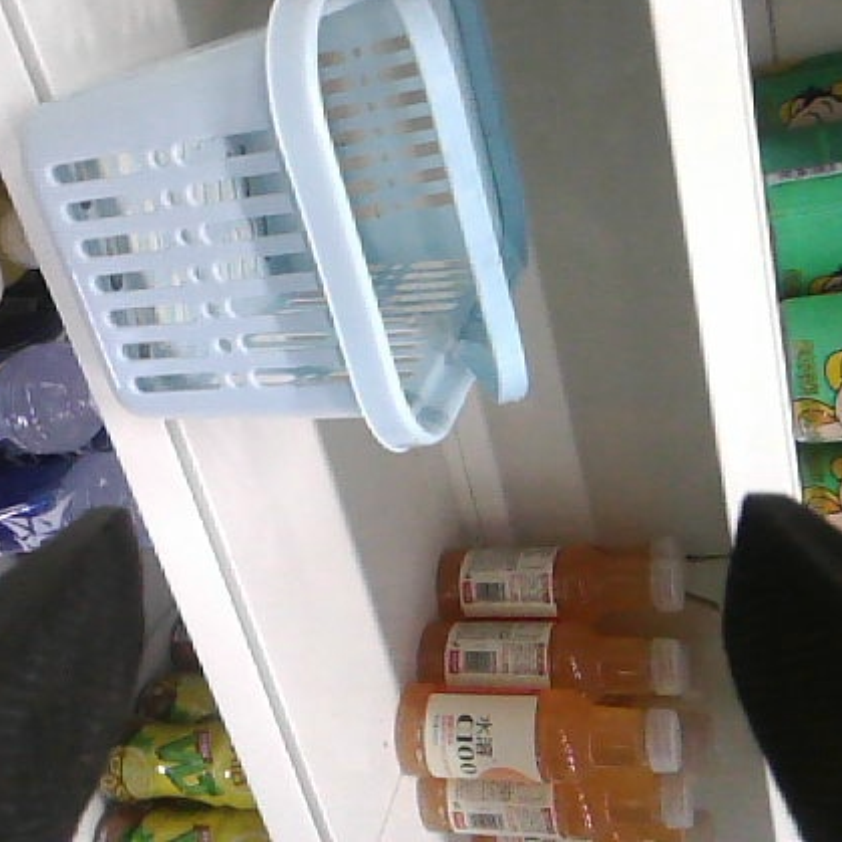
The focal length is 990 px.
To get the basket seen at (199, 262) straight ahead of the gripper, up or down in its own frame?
down
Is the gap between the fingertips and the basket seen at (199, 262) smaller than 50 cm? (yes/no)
yes
